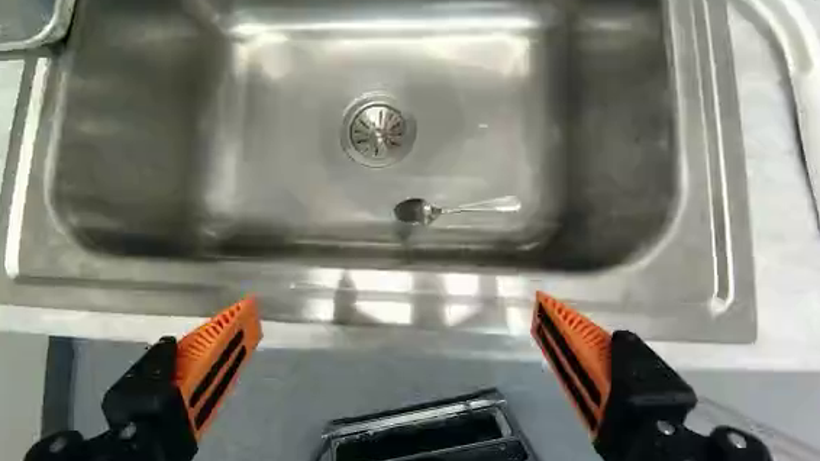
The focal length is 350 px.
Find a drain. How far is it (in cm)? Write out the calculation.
Pixel: (377, 134)
Opposite edges: (348, 107), (401, 157)
Size in pixels = √((401 - 348)² + (157 - 107)²) = 73 px
Real size ≈ 10.8 cm
Depth = focal length · real size / size in pixels = 350 · 10.8 / 73 = 51.8 cm
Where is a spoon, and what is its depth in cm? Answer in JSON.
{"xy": [413, 210], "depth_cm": 46.3}
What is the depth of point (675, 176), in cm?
26.4
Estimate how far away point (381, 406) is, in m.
1.081
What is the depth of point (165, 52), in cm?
40.8
